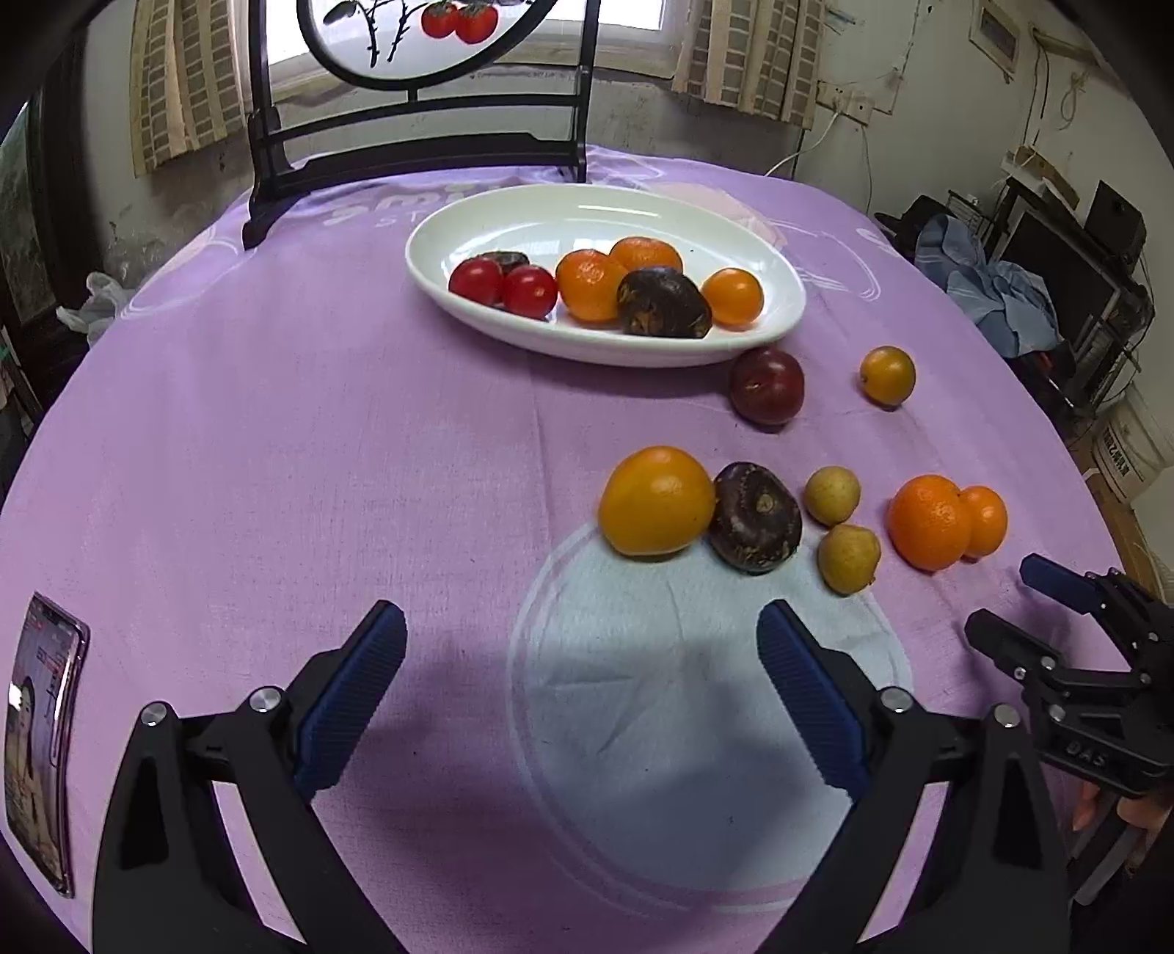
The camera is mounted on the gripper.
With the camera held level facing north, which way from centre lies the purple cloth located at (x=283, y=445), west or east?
west

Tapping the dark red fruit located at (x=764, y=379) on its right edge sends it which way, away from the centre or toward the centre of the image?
toward the centre

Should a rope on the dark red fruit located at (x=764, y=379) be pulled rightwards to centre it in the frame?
no

